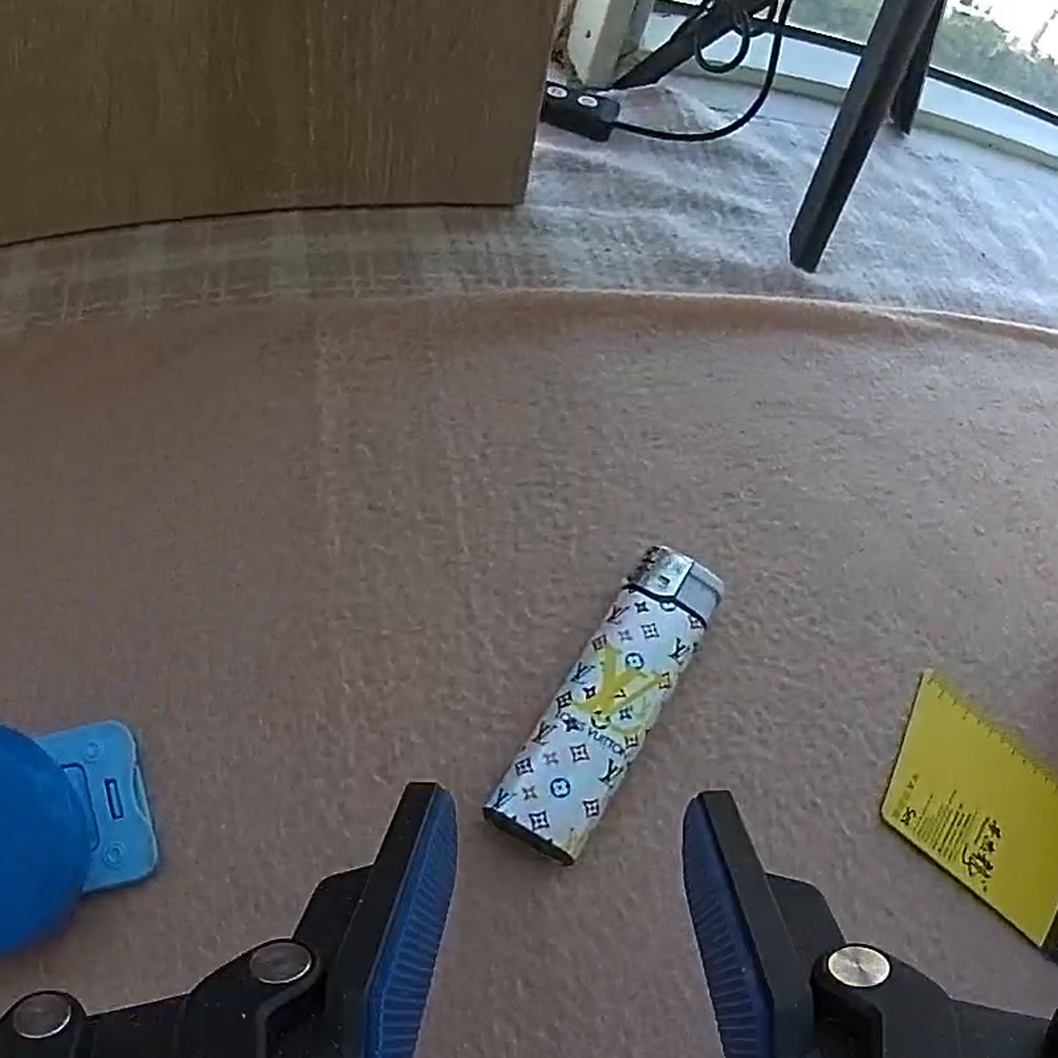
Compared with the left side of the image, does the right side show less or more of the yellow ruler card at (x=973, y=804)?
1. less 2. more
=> 2. more
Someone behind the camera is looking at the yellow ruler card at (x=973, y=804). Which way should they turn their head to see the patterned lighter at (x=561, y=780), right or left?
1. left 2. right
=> 1. left
